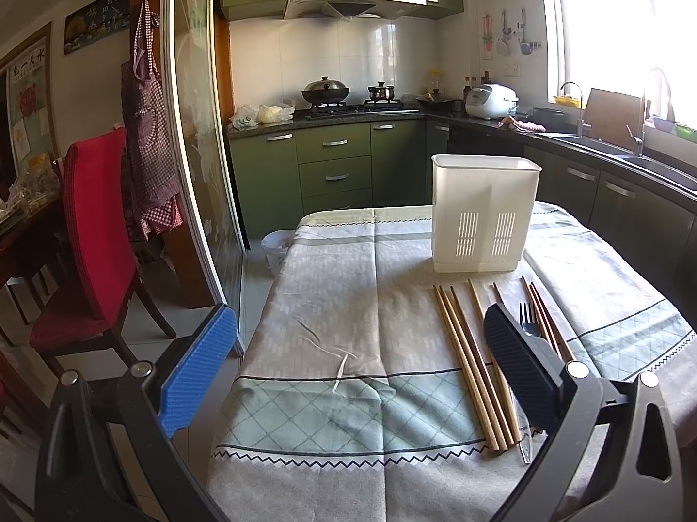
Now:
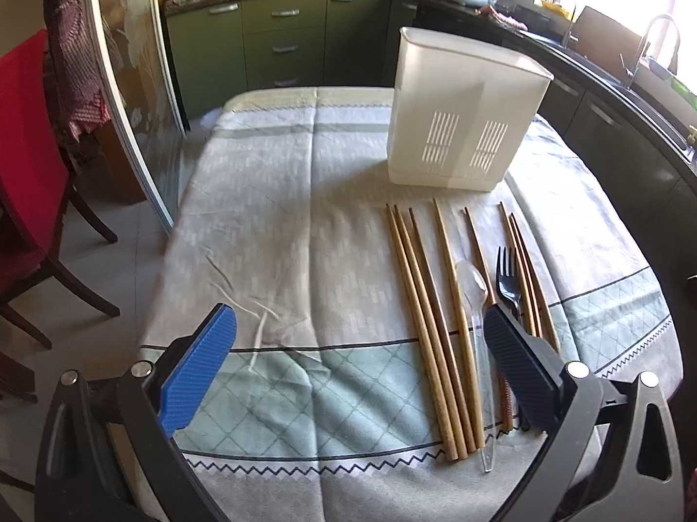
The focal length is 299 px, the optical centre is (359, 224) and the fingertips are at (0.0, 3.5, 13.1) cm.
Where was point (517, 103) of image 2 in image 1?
[518, 195]
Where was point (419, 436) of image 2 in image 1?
[466, 434]
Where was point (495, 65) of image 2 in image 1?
[498, 171]
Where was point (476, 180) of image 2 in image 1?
[500, 262]
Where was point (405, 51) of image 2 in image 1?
[436, 173]
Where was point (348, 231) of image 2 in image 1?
[405, 304]
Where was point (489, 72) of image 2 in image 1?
[493, 177]
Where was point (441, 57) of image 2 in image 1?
[460, 173]
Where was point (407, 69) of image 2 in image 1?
[438, 186]
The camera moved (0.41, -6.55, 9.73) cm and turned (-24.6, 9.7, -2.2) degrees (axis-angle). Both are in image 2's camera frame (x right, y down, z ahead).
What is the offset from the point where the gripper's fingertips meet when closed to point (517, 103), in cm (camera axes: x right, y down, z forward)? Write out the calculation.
In image 1: (518, 195)
Lens distortion: too large to triangulate
Depth by eye ≈ 23.2 cm
Right of the camera ≈ 14.7 cm
Down from the camera ≈ -11.2 cm
Offset = (right, down, depth) - fingertips = (14.7, -11.2, 23.2) - (0.0, 3.5, 13.1) = (14.7, -14.7, 10.1) cm
If I closed now, would that point be between the fingertips? no
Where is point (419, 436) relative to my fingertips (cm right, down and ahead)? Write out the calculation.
In image 1: (466, 434)
Lens distortion: large, but it has little effect on this depth
Corrected for the turn = (466, 434) rotated by (24.6, -9.7, 2.2) degrees = (394, 277)
Shift in y = 277 - 436 = -159 px
Pixels from centre = 277 - 224 = 53 px
Depth = (focal length × move down - pixels from centre × move ahead) / shift = (299 × (-6.55) - 53 × 9.73) / (-159) = (-1958.45 - 515.69) / (-159) = -2474.14 / (-159) = 15.6 cm
Right of the camera ≈ 3.9 cm
Down from the camera ≈ 13.8 cm
Offset = (right, down, depth) - fingertips = (3.9, 13.8, 15.6) - (0.0, 3.5, 13.1) = (3.9, 10.3, 2.5) cm
If I closed now, would that point be between the fingertips? no
